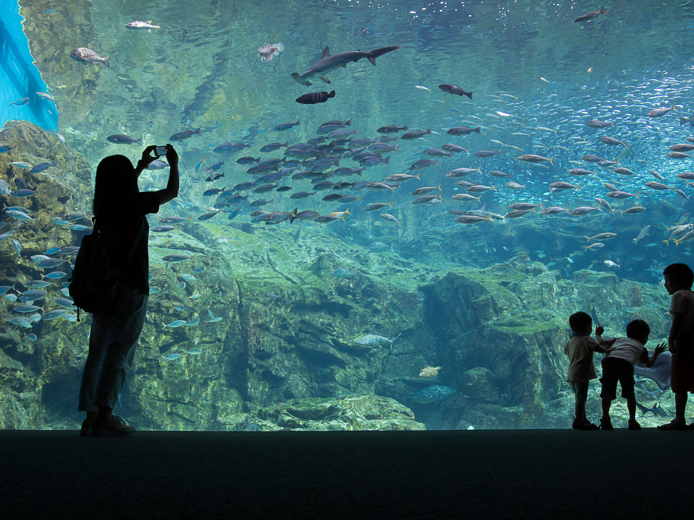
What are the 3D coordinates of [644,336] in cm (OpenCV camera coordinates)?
(297, 76, 480)

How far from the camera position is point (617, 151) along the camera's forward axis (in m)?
31.2

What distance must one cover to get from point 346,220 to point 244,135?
11.0m

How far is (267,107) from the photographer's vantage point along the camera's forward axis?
3100cm

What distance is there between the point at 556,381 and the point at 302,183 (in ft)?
79.7

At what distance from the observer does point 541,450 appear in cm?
240

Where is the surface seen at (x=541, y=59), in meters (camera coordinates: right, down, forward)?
(9.58, -9.82, 24.45)

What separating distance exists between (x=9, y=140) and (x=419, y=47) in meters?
17.4

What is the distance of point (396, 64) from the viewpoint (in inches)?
1019

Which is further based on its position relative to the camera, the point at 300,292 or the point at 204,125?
the point at 204,125

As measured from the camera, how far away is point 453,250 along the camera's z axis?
3883 centimetres

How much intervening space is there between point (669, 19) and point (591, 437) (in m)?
23.9

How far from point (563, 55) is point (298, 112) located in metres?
15.6

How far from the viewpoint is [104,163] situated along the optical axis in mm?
3557

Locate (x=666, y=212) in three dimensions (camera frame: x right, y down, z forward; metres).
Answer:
(24.23, -3.53, 36.76)

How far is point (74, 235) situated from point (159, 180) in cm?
1490

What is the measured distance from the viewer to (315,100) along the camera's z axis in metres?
8.61

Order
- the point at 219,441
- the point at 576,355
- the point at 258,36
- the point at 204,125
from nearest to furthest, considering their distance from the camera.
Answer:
the point at 219,441
the point at 576,355
the point at 258,36
the point at 204,125

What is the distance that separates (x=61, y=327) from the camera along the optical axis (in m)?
16.4

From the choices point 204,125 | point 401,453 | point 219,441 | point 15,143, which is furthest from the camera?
point 204,125

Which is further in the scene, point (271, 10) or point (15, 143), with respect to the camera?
point (271, 10)

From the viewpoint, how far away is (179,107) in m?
31.3
